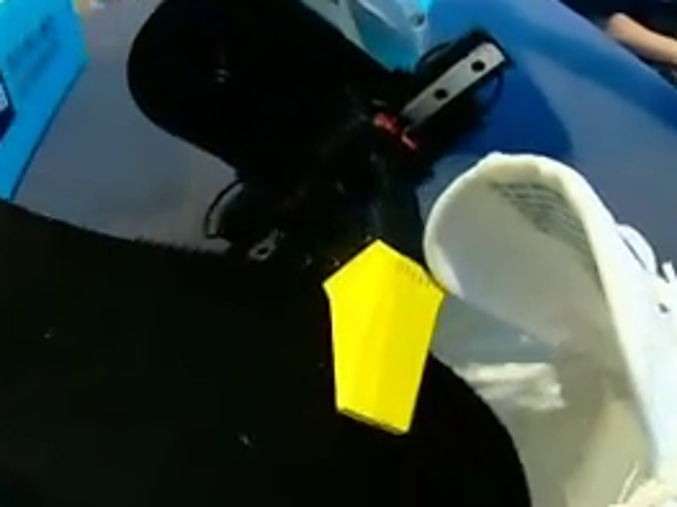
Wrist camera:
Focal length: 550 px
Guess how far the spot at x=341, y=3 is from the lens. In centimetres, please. about 23.4 centimetres
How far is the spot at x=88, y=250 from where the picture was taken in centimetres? about 10.0 centimetres
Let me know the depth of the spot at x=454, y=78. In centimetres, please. about 16.2 centimetres
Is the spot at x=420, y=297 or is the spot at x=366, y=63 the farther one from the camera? the spot at x=366, y=63
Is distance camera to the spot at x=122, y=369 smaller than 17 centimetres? yes
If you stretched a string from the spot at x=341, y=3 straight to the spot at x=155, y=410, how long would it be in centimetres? about 20.7 centimetres
